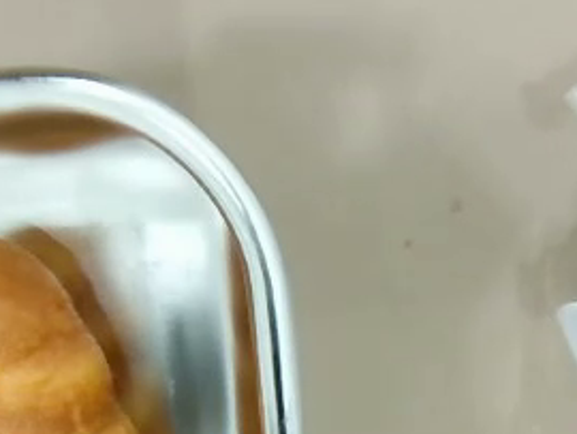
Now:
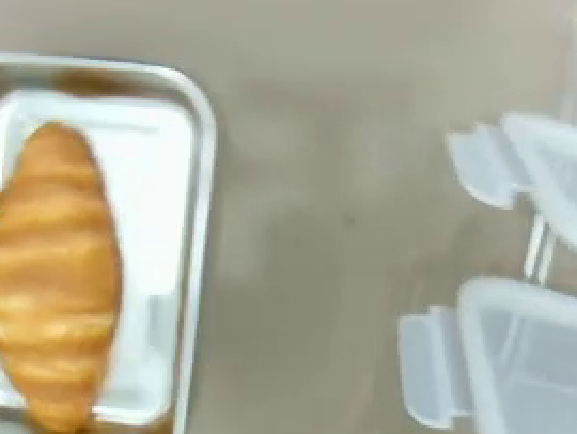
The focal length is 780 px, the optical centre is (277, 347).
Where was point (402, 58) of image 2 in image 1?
[477, 14]
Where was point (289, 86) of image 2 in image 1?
[362, 73]
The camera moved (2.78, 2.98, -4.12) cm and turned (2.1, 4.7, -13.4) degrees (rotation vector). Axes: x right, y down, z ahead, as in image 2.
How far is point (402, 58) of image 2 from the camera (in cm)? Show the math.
Same point in image 1: (477, 14)
Lens distortion: too large to triangulate
Estimated depth ~ 34.9 cm
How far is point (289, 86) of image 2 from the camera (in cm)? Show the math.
Same point in image 1: (362, 73)
Lens distortion: too large to triangulate
Estimated depth ~ 35.2 cm
